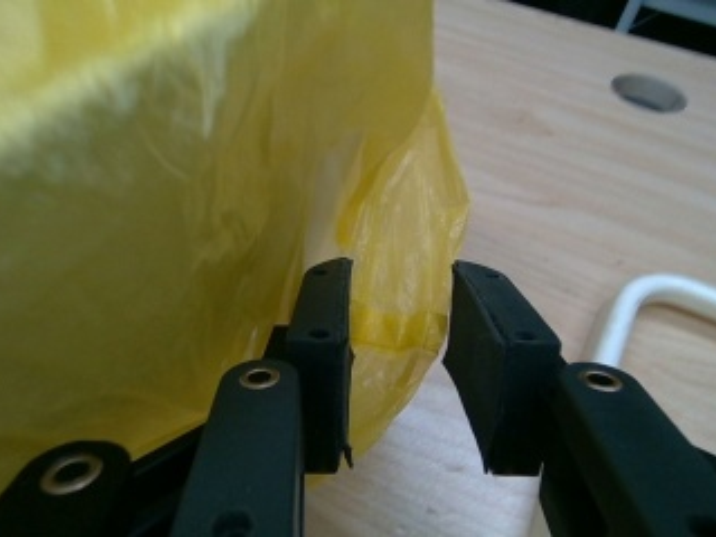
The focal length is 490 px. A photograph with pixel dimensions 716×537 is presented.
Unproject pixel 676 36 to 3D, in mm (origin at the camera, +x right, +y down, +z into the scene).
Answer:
(1112, -808, 1678)

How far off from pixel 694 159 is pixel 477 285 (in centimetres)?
26.9

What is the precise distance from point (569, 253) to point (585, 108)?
136mm

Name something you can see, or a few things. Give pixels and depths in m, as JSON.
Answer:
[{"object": "bag", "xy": [401, 269], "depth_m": 0.116}]

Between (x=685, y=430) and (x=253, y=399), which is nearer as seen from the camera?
(x=253, y=399)

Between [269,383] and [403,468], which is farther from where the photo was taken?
[403,468]

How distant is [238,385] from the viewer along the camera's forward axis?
0.07 metres

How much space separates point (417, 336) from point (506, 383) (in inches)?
1.72

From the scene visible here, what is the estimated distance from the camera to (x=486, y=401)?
7.9cm

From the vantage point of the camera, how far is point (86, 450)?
0.190 ft

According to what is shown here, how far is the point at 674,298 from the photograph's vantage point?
0.20 m

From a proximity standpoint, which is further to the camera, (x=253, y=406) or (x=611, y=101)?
(x=611, y=101)

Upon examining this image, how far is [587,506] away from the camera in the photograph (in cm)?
6.2

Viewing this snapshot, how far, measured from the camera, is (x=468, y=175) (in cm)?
26.0

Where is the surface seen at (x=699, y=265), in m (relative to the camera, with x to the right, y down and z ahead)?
(0.161, -0.002, 0.228)

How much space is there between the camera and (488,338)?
0.253ft

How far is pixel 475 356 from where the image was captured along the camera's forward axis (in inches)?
3.30

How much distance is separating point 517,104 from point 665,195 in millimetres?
104
